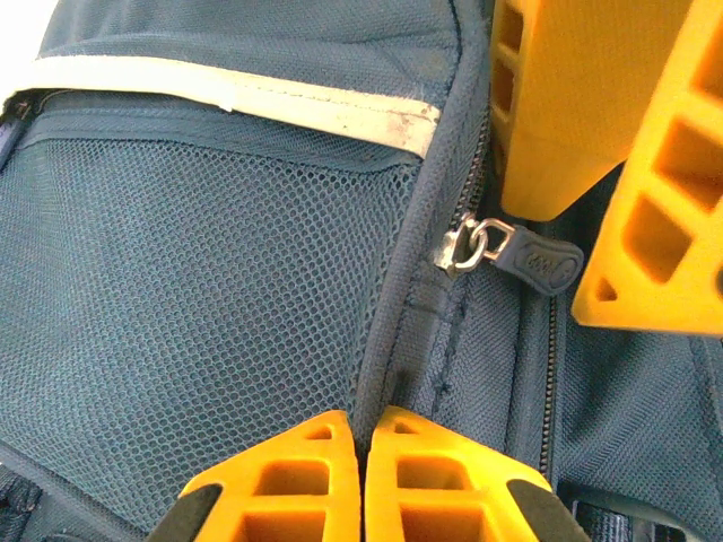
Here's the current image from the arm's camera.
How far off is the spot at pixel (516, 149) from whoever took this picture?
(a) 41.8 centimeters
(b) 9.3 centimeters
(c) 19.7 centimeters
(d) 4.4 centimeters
b
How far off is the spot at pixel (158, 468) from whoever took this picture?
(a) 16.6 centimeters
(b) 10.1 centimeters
b
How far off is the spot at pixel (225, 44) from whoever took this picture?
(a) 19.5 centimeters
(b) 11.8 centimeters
b
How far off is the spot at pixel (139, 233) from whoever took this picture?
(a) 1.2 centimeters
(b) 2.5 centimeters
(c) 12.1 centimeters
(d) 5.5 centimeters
c
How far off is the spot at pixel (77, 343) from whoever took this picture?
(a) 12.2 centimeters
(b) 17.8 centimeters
a
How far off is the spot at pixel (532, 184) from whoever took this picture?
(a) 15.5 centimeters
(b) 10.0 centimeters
b
